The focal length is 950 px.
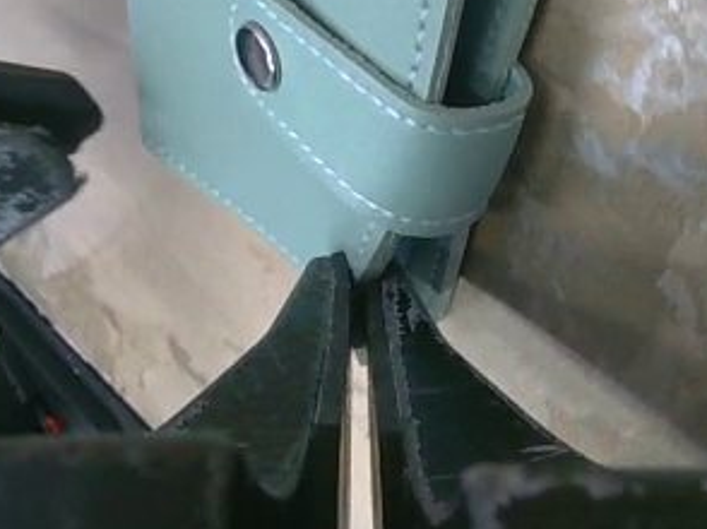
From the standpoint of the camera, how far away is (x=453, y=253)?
0.14 metres

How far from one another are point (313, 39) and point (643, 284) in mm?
53

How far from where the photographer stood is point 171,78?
0.16 m

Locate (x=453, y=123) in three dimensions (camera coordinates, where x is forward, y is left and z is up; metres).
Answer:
(0.108, -0.012, 0.016)

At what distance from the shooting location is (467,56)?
0.11 metres

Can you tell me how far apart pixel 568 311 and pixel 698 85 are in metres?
0.05

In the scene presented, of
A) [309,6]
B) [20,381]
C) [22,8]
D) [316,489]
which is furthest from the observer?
[20,381]

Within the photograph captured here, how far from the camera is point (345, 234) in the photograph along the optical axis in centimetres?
13.8

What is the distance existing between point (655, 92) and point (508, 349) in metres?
0.06

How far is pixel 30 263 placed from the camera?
40.2 cm

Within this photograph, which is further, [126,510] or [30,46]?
[30,46]

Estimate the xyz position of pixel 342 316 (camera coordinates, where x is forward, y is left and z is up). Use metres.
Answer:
(0.120, 0.001, -0.006)

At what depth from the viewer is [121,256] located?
0.29m

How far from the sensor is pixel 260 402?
0.09 m

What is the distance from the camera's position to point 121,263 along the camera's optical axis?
0.982ft

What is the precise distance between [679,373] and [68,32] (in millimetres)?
178

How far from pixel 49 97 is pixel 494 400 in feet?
0.40

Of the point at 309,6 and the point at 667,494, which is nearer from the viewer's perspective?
the point at 667,494

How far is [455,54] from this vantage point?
0.11m

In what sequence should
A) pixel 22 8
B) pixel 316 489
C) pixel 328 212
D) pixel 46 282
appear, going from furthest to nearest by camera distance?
pixel 46 282 > pixel 22 8 > pixel 328 212 > pixel 316 489

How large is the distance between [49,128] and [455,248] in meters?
0.09

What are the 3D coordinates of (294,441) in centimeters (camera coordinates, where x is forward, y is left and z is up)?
(8.0, 0.5, -1.4)
